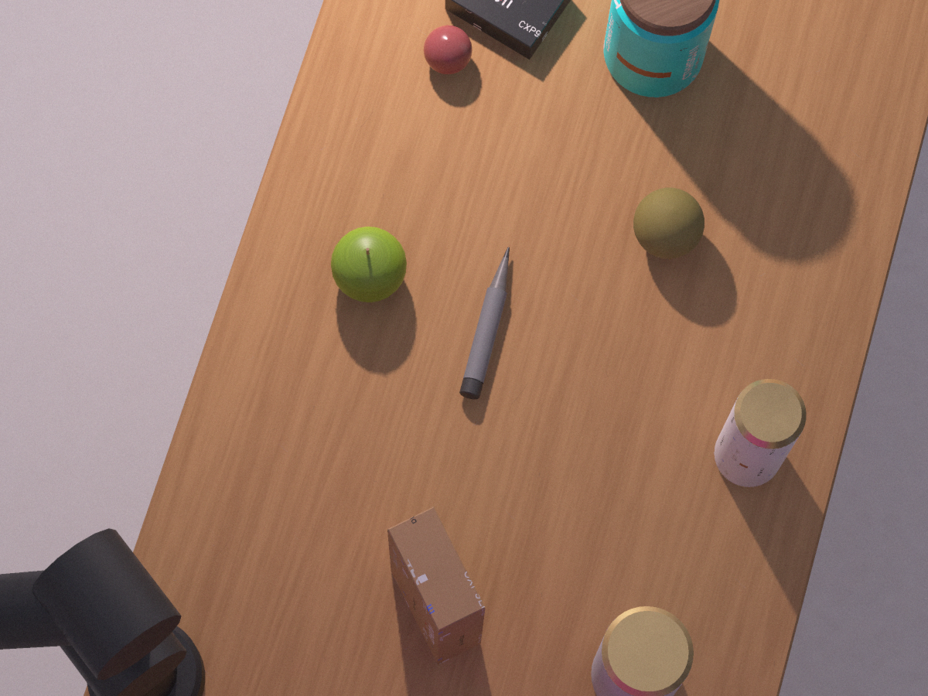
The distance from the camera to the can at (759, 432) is 1.70m.
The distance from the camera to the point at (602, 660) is 1.67m.
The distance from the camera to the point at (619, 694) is 1.69m.
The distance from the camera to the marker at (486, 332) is 1.84m.
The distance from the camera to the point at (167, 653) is 1.57m.
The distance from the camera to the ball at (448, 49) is 1.88m.
